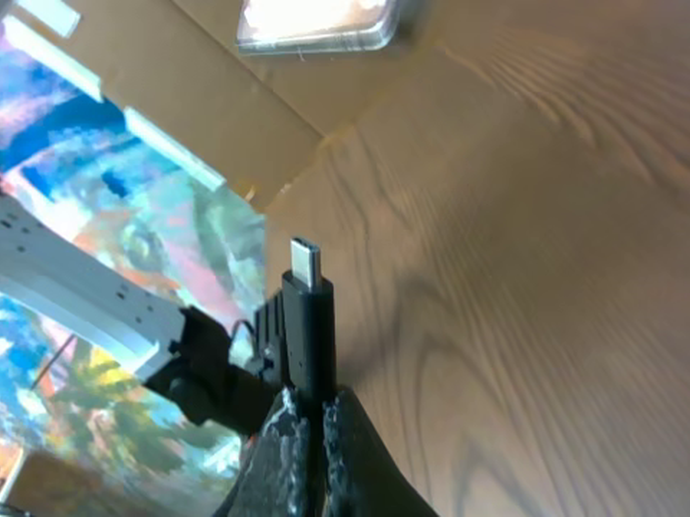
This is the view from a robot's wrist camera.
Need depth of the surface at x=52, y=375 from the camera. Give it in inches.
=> The camera is 46.7 inches from the surface at x=52, y=375.
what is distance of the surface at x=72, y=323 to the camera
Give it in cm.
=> Its depth is about 37.1 centimetres.
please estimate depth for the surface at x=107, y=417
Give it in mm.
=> It's 1296 millimetres away.
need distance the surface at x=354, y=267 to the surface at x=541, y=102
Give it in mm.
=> It comes to 277 millimetres.
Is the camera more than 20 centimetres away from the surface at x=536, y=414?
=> yes
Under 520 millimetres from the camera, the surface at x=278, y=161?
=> no
